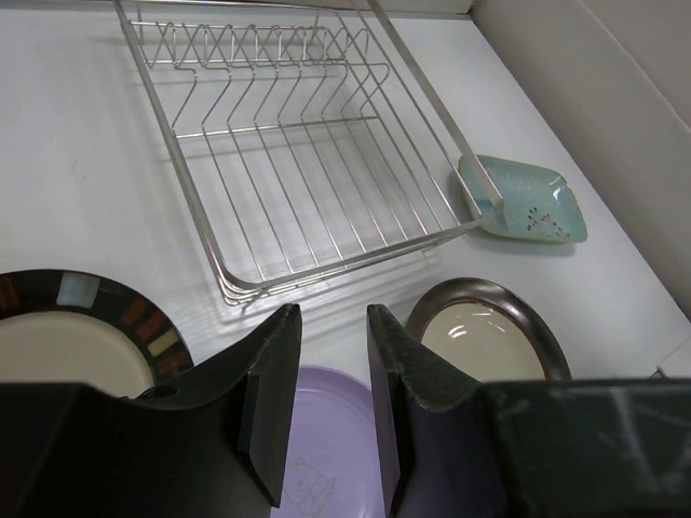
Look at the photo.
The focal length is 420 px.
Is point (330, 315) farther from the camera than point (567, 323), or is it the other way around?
point (567, 323)
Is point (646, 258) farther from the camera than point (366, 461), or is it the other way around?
point (646, 258)
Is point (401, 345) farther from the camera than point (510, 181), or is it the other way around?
point (510, 181)
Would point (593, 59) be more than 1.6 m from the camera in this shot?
Nope
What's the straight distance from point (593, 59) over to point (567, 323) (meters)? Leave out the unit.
0.478
